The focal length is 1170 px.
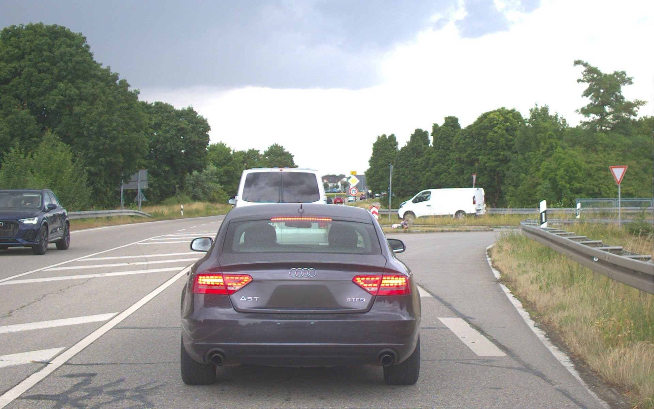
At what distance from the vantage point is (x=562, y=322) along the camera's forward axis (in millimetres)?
12938

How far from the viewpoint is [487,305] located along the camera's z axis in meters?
15.6

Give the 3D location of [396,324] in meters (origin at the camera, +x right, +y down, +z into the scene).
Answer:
(0.49, 0.85, 8.03)

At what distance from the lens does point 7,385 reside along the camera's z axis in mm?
9088

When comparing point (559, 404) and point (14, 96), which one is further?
point (14, 96)

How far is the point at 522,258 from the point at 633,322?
12.9m

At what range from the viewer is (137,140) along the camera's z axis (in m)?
71.4

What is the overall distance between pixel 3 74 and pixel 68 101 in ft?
17.2

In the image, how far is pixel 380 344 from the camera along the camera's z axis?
807cm

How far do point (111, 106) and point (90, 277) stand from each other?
168 ft

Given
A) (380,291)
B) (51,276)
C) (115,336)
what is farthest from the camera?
(51,276)

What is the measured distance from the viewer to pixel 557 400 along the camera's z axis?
854 cm

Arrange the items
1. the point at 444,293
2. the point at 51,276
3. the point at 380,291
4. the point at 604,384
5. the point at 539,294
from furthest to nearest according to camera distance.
1. the point at 51,276
2. the point at 444,293
3. the point at 539,294
4. the point at 604,384
5. the point at 380,291

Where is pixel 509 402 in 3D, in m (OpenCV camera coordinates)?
(1.34, 1.45, 8.44)

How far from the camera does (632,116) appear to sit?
2908 inches

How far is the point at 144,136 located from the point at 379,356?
64909 millimetres

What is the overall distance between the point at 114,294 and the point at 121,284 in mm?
1820

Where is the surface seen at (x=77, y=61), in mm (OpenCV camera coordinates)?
(-15101, -8443, 71228)

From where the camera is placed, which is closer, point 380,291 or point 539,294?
point 380,291

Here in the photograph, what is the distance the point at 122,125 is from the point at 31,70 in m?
7.11

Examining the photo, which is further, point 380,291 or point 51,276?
point 51,276

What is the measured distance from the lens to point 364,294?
8105mm

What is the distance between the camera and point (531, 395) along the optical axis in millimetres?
8715
